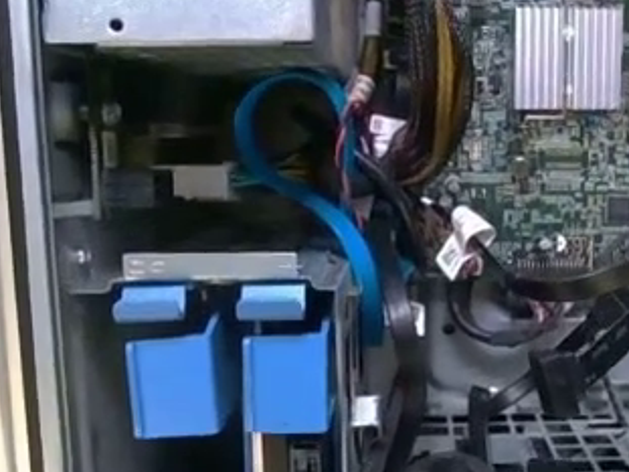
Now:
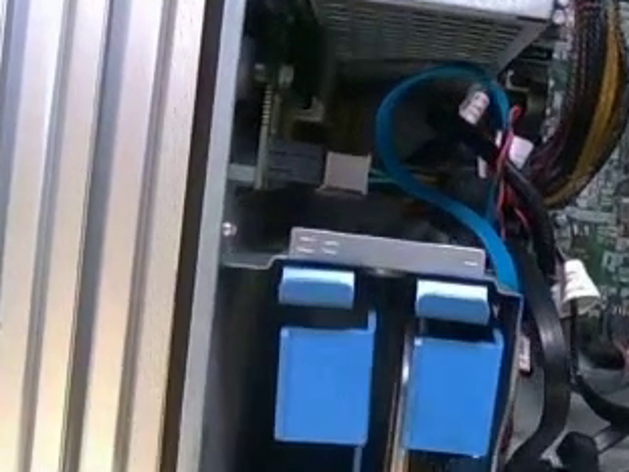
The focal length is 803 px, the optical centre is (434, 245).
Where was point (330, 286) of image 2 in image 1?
[158, 303]
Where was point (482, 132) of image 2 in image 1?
[330, 126]
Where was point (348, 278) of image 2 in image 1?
[178, 292]
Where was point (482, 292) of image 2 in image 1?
[299, 290]
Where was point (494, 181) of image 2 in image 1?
[343, 173]
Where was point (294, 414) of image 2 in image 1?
[150, 414]
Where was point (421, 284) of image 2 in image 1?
[245, 289]
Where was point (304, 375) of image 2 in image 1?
[154, 380]
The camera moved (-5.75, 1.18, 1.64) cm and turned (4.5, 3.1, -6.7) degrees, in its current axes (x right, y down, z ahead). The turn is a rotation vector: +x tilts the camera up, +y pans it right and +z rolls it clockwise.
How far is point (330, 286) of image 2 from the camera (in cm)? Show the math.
Same point in image 1: (158, 303)
Lens distortion: small
Corrected for the turn = (158, 303) rotated by (-4.5, -3.1, 6.7) degrees = (97, 332)
Disparity in x = 97 - 330 = -233 px
Pixels from centre = 97 - 434 = -337 px
Depth = (focal length * move right - pixels from centre * move ahead) / disparity = (803 * (-5.75) - (-337) * 1.64) / (-233) = (-4617.25 - (-552.68)) / (-233) = -4064.57 / (-233) = 17.4 cm
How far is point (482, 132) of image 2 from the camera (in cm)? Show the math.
Same point in image 1: (330, 126)
Lens distortion: small
Corrected for the turn = (330, 126) rotated by (-4.5, -3.1, 6.7) degrees = (298, 175)
Disparity in x = 298 - 482 = -184 px
Pixels from centre = 298 - 434 = -136 px
Depth = (focal length * move right - pixels from centre * move ahead) / disparity = (803 * (-5.75) - (-136) * 1.64) / (-184) = (-4617.25 - (-223.04)) / (-184) = -4394.21 / (-184) = 23.9 cm
